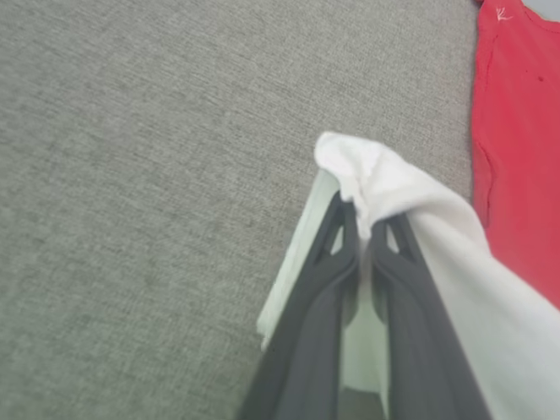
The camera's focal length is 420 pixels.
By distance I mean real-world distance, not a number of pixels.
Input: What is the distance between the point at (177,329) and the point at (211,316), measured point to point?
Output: About 10 millimetres apart.
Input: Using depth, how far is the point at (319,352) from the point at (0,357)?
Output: About 97 millimetres apart.
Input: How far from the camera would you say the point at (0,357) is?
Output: Maybe 124 millimetres.
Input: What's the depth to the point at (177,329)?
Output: Roughly 133 millimetres.
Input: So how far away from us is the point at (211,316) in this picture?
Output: 136 millimetres or so.
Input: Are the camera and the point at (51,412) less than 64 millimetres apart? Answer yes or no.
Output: no
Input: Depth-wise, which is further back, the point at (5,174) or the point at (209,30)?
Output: It's the point at (209,30).
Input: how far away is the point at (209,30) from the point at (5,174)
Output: ~95 millimetres
